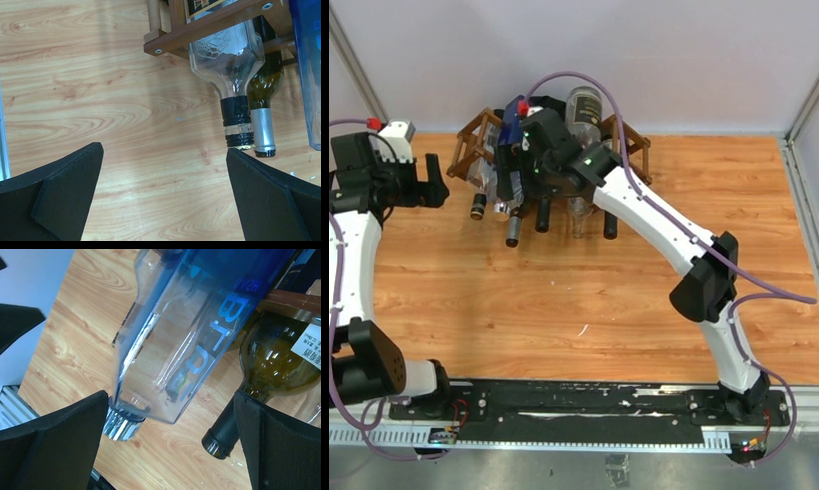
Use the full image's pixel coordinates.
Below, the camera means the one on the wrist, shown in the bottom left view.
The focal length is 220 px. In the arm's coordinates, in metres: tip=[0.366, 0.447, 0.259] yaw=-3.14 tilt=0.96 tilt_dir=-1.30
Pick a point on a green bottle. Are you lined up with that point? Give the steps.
Green bottle: pixel (275, 359)
Going straight down, the gripper lands at: (175, 395)
Gap right in the picture ≈ 0.069 m
Gap up in the picture ≈ 0.027 m
Picture right, in the arm's axes = (cos(yaw), sin(yaw)) = (cos(-3.14), sin(-3.14)) = (-1.000, -0.002)
Picture up, in the arm's axes = (-sin(yaw), cos(yaw)) = (0.002, -1.000)
Move = gap right * picture right + gap up * picture up = 0.069 * (-1.000, -0.002) + 0.027 * (0.002, -1.000) = (-0.069, -0.027) m
Goal = tip + move = (0.366, 0.447) + (-0.069, -0.027) = (0.297, 0.420) m
Distance to move = sqrt((-0.069)^2 + (-0.027)^2) = 0.074 m
Lined up (within 0.02 m)? 0.074 >= 0.02, so no
